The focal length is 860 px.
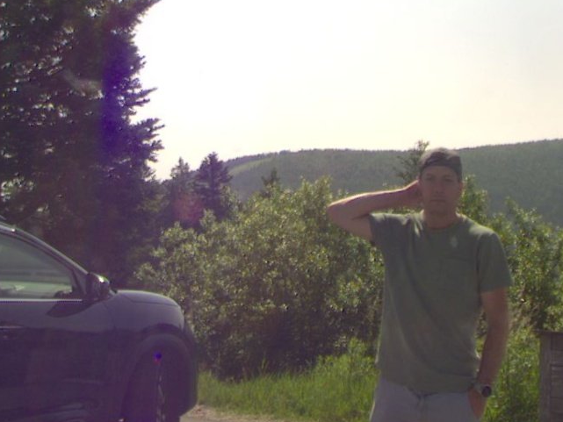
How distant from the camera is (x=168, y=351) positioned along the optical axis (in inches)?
235

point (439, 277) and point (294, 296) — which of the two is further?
point (294, 296)

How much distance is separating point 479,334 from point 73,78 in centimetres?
1143

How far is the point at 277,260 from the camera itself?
22235 mm

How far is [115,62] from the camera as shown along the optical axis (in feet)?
46.0

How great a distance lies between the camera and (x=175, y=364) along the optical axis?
6.07 meters

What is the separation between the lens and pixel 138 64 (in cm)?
1534

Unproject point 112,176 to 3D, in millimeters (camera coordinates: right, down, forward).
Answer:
(-3159, -618, 15836)

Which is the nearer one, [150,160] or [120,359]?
[120,359]

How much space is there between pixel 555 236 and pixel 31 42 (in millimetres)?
12805

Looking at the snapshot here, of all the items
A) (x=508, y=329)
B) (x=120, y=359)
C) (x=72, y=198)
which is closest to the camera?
(x=508, y=329)

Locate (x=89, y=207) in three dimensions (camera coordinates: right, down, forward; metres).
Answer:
(-3.14, -0.06, 13.77)

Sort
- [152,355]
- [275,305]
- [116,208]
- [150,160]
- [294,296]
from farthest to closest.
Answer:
[294,296], [275,305], [150,160], [116,208], [152,355]

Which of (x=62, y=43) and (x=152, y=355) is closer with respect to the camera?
(x=152, y=355)

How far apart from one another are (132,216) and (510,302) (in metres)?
11.4

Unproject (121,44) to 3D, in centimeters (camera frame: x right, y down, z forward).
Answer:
(-273, -274, 1449)

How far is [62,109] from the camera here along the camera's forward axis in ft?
46.4

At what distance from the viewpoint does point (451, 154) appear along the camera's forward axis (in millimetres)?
3209

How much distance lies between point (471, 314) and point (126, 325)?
9.13 feet

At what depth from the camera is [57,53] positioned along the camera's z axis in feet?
46.6

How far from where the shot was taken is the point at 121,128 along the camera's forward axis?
46.9ft

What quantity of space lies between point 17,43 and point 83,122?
3.23 meters

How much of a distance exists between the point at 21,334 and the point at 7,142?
8.79 m
